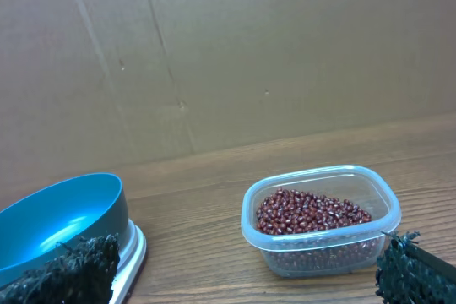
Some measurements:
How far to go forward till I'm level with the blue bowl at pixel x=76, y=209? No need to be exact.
About 25 cm.
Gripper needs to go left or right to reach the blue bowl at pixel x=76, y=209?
Left.
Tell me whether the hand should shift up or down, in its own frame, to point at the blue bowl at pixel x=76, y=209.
Down.
